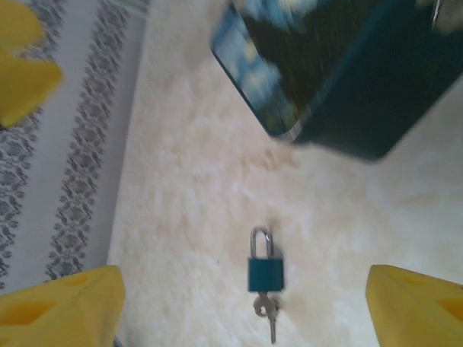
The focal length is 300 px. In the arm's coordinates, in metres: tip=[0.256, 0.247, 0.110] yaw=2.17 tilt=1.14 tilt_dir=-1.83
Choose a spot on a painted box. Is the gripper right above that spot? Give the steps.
Painted box: at (327, 66)
Where the gripper would land: (411, 272)
Error right in the picture ~ 0.018 m (measured in the arm's xy plane; from this camera angle, the point appears left of the landing spot)
Error up in the picture ~ 0.080 m
Picture right, in the arm's axes = (cos(yaw), sin(yaw)) = (cos(2.17), sin(2.17)) = (-0.564, 0.826)
Picture up, in the arm's axes = (-sin(yaw), cos(yaw)) = (-0.826, -0.564)
Move = error right * picture right + error up * picture up = 0.018 * (-0.564, 0.826) + 0.080 * (-0.826, -0.564) = (-0.076, -0.030) m
Goal = tip + move = (0.256, 0.247) + (-0.076, -0.030) = (0.180, 0.217) m
Length of the move = sqrt((-0.076)**2 + (-0.030)**2) = 0.082 m
Lined up (within 0.02 m)? 0.082 >= 0.02, so no
